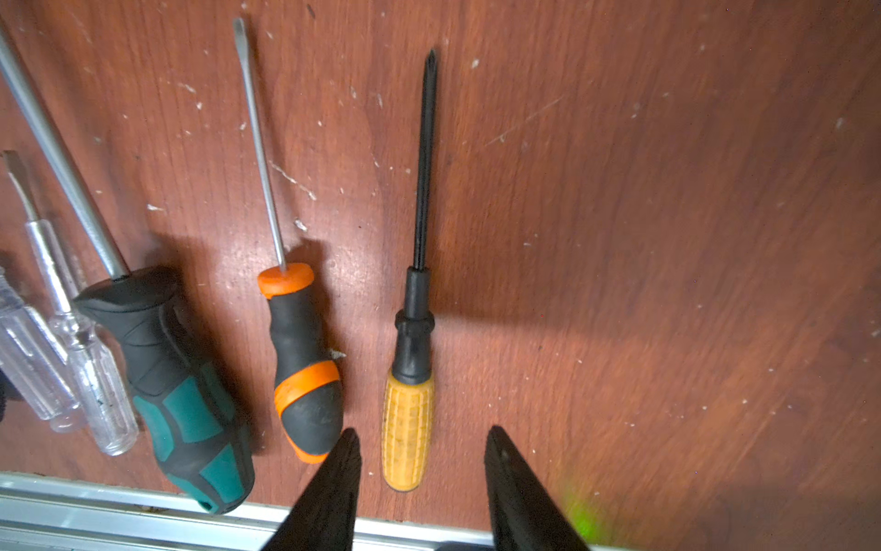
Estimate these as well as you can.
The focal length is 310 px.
I need to point straight at the screwdriver at x=307, y=373. How much left/right, how much up/down?
A. left 47 millimeters / up 2 millimeters
B. right 47 millimeters / up 2 millimeters
A
how much further forward from the gripper tips to the screwdriver at x=307, y=373
A. 27 millimeters
B. 48 millimeters
C. 15 millimeters
A
